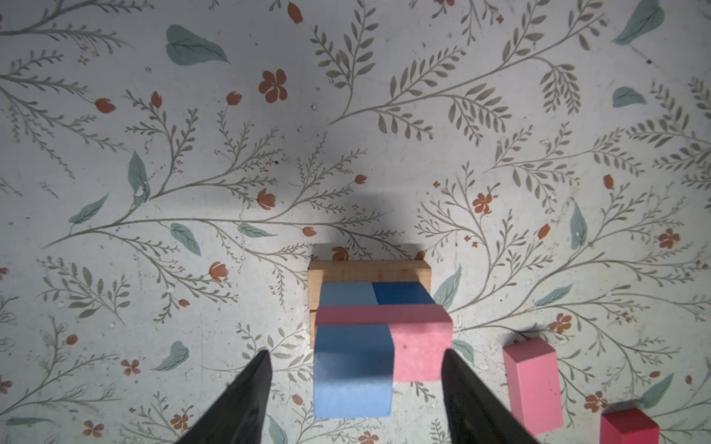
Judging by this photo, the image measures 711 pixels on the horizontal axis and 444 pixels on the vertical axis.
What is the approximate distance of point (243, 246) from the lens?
157mm

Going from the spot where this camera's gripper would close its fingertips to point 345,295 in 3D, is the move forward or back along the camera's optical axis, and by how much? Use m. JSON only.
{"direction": "forward", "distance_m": 0.038}

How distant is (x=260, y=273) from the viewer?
16.1cm

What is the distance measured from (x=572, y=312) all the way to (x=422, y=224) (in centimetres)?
13.0

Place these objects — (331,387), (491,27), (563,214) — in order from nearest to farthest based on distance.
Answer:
(331,387) < (491,27) < (563,214)

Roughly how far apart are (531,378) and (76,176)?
0.308m

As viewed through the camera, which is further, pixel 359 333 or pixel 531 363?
pixel 531 363

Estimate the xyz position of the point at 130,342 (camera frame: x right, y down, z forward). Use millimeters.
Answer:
(-148, 74, 164)

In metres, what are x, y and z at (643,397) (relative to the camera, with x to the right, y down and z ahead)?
(0.229, 0.130, 0.198)

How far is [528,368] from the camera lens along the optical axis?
169 mm

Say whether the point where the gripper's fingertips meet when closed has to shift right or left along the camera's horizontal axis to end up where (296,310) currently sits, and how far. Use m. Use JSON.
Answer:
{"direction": "left", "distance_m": 0.039}

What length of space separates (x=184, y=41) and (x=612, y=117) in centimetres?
25.6

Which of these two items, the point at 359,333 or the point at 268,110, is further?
the point at 268,110

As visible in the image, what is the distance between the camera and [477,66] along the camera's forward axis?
146 millimetres

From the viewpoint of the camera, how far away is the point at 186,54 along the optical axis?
0.445 feet

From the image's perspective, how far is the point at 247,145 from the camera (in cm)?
14.6

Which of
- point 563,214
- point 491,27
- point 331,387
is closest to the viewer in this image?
point 331,387

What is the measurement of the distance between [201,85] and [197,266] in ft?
0.327

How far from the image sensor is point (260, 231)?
0.511 feet

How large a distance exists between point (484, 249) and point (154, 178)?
8.23 inches

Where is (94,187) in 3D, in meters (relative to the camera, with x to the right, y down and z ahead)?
(-0.152, -0.019, 0.145)

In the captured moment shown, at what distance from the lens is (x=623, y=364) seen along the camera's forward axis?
0.192 meters

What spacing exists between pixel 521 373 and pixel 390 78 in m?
0.199

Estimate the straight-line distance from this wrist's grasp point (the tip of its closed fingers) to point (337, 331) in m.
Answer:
0.013

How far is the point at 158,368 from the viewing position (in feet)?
0.551

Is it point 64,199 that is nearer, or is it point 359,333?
point 359,333

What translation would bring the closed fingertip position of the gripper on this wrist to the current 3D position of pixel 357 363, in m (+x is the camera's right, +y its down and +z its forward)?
(0.001, -0.002, -0.003)
